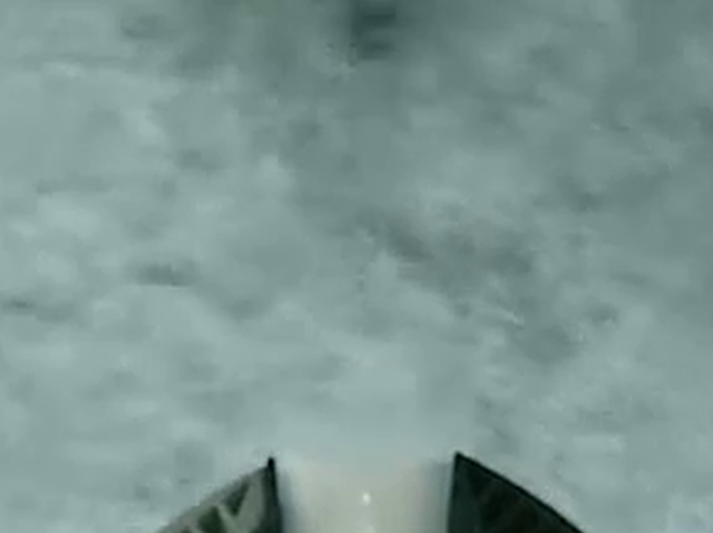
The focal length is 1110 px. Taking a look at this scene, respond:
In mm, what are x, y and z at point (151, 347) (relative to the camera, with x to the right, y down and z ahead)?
(-42, 17, 231)

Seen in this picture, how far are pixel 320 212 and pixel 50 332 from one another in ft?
0.224

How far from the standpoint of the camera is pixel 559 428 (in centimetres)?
21.5

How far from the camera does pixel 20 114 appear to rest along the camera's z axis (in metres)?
0.217

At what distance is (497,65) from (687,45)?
3.2 cm

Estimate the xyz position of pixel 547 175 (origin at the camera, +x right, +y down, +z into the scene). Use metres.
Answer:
(0.034, -0.016, 0.199)

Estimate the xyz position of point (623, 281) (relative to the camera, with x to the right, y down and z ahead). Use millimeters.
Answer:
(49, 3, 202)

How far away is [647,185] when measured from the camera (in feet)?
0.643

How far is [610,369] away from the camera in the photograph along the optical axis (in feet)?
0.687

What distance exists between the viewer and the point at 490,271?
20.7 cm

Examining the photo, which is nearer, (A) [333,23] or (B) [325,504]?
(B) [325,504]

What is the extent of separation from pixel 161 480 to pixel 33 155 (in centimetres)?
7.5

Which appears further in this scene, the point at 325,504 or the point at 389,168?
the point at 389,168

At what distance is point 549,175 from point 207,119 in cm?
6.3

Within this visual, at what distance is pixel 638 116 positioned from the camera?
19.3 cm

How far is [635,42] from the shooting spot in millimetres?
190

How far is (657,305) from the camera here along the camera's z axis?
203 millimetres

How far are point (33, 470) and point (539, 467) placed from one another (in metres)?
0.118

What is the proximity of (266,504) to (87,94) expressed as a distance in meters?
0.117

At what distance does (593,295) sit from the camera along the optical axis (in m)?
0.204
